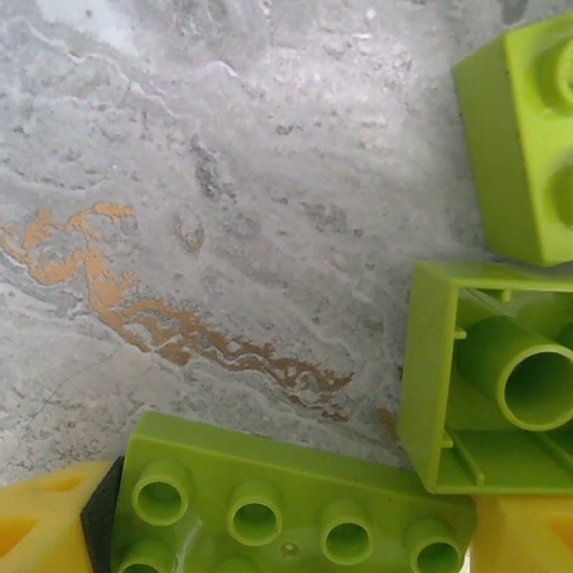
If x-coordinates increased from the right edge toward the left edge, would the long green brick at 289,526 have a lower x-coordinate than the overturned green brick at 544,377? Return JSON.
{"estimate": "no"}
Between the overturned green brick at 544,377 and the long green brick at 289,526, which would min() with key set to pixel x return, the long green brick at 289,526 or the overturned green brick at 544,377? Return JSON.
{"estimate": "the long green brick"}
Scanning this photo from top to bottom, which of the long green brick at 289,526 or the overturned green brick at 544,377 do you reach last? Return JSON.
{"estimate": "the long green brick"}
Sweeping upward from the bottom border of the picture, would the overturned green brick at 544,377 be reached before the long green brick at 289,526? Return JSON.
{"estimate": "no"}
